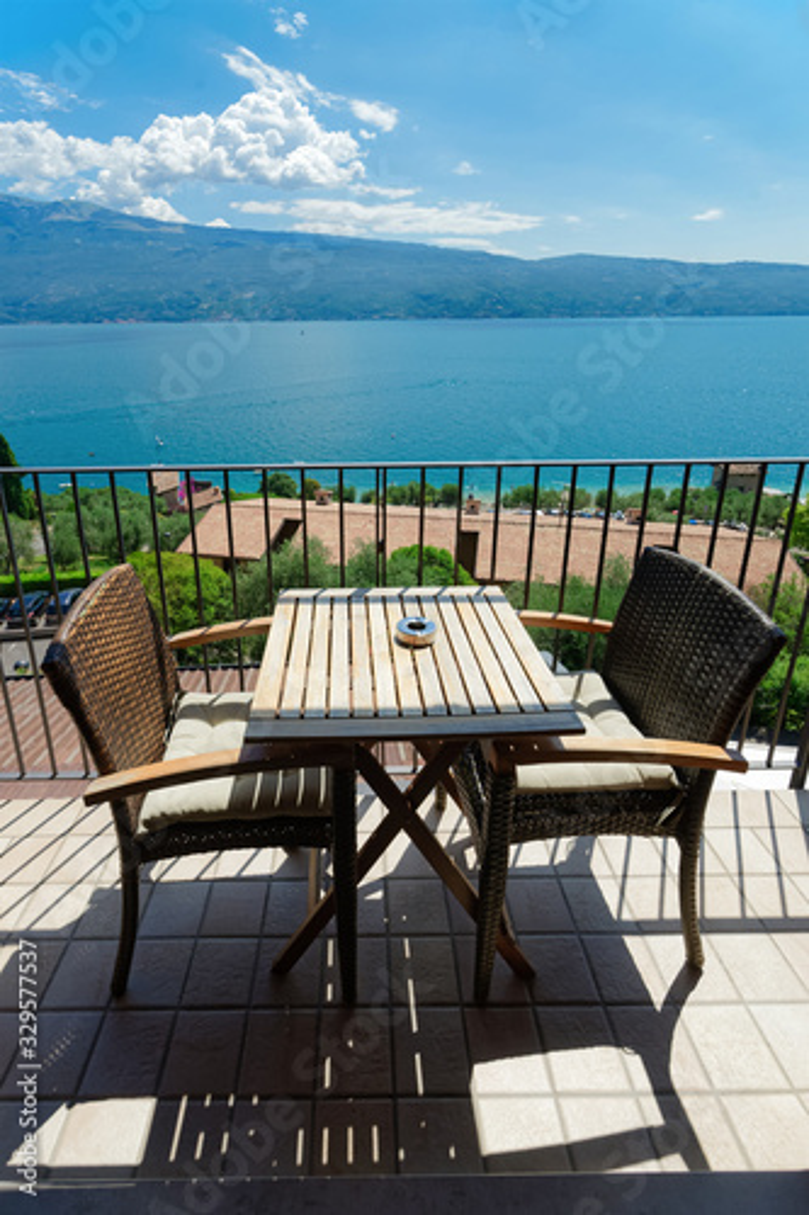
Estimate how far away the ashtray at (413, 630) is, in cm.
197.9
